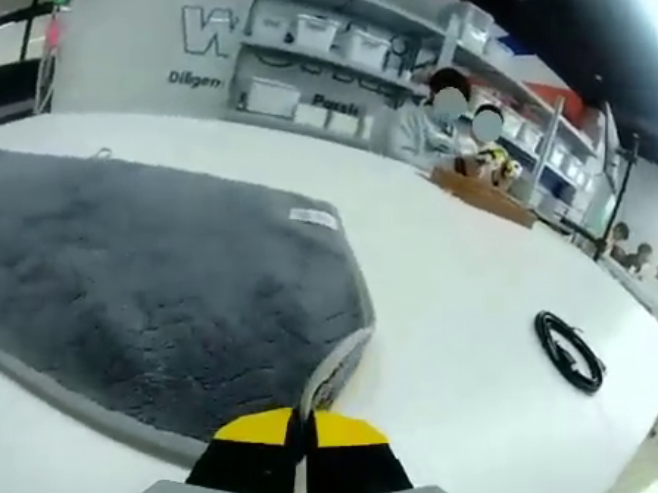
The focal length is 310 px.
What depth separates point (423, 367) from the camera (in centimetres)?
18.3

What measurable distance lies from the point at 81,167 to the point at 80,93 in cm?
271.2

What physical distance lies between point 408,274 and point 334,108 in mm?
2696

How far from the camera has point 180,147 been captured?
20.11 inches

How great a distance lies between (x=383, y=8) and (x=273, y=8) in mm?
918

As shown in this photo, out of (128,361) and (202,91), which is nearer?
(128,361)

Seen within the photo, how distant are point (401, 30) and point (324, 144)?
7.096ft

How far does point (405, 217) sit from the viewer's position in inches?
18.82

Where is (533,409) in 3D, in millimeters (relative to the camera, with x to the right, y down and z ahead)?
(154, 113, 168)

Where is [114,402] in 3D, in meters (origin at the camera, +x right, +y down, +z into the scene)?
(-0.090, 0.066, 0.097)

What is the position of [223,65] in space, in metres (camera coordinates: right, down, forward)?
(-0.849, -1.574, 2.232)

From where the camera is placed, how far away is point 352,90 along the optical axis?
2.615 m

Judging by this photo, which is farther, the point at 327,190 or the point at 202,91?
the point at 202,91

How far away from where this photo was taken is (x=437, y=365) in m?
0.187

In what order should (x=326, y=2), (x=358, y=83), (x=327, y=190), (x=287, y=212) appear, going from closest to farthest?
1. (x=287, y=212)
2. (x=327, y=190)
3. (x=326, y=2)
4. (x=358, y=83)

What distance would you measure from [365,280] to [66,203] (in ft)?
0.942

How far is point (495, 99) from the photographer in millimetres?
2377

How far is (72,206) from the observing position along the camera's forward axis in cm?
21.4

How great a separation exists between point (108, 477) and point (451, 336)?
23.5cm

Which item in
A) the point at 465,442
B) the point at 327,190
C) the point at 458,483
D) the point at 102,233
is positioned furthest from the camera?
the point at 327,190

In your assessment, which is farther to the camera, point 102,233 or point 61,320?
point 102,233

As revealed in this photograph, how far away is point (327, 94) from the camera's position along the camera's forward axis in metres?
2.584

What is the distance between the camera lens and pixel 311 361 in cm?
15.6
